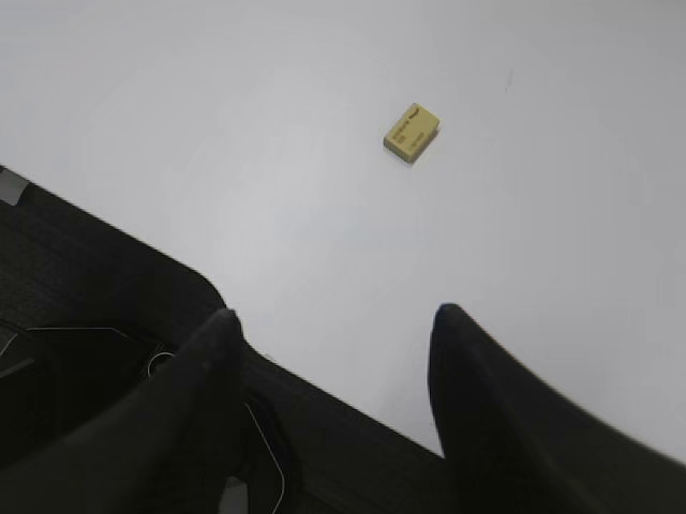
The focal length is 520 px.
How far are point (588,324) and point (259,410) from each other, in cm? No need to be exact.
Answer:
73 cm
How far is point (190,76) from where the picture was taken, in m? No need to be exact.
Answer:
0.35 m
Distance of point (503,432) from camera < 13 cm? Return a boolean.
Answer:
True
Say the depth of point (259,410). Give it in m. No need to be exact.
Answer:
0.93 m
